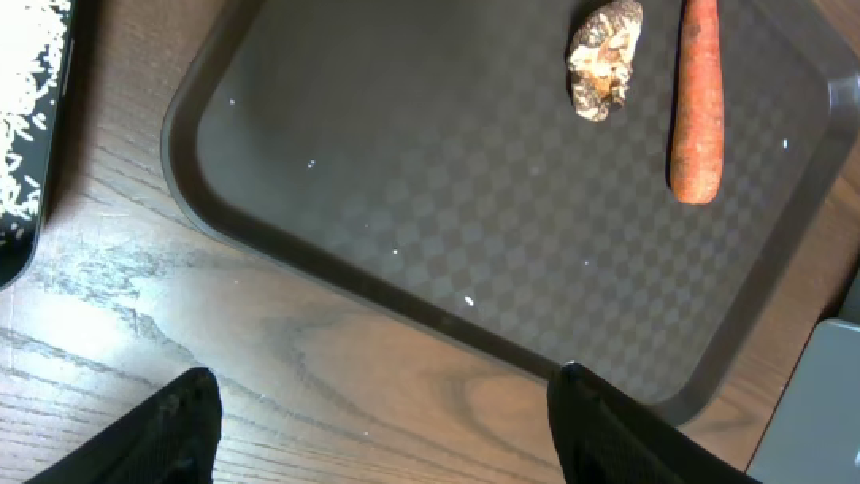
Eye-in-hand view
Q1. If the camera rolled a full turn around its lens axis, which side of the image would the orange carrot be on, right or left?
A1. Right.

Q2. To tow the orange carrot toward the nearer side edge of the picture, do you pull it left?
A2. No.

